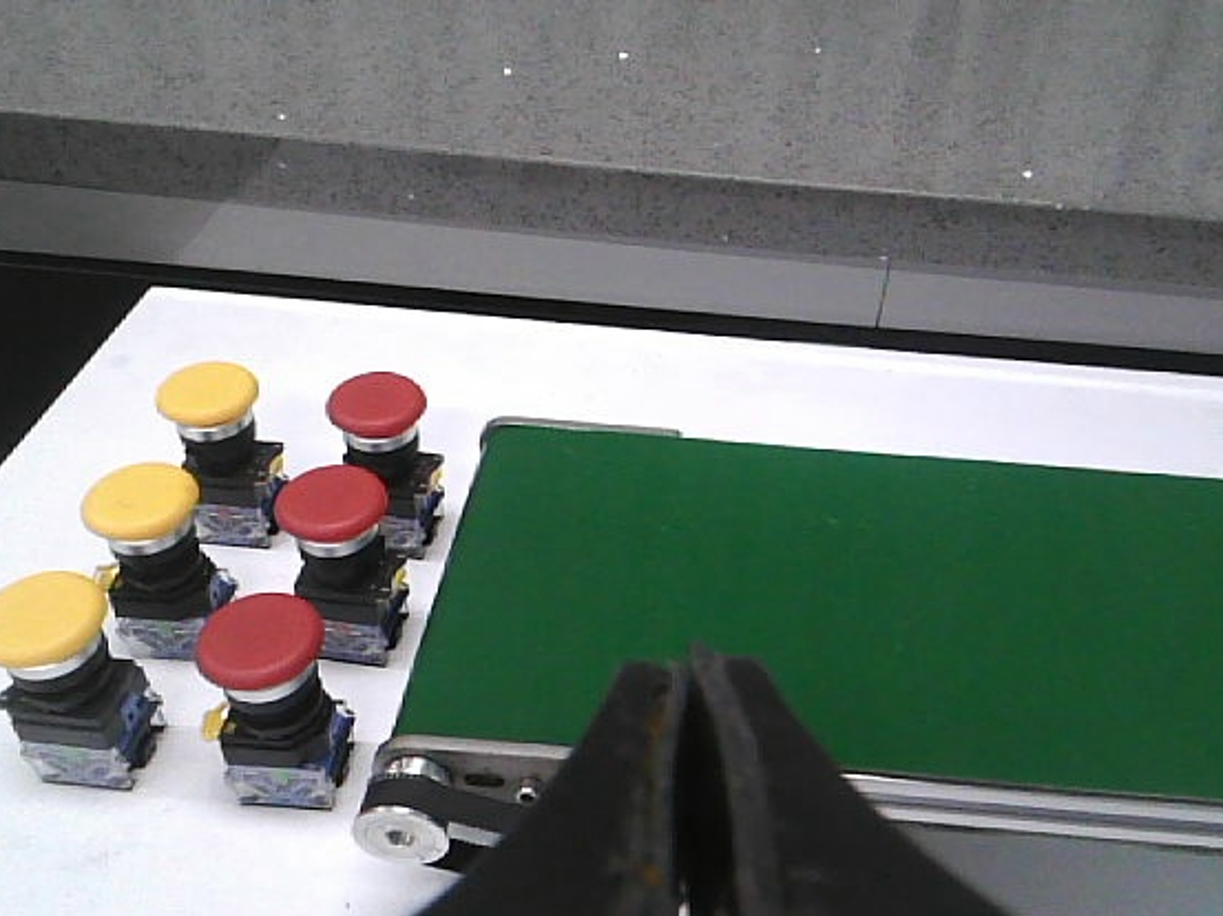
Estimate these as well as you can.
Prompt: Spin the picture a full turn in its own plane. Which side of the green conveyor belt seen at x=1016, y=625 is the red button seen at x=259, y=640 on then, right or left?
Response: Left

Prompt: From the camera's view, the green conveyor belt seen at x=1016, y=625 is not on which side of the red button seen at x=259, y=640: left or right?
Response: Left

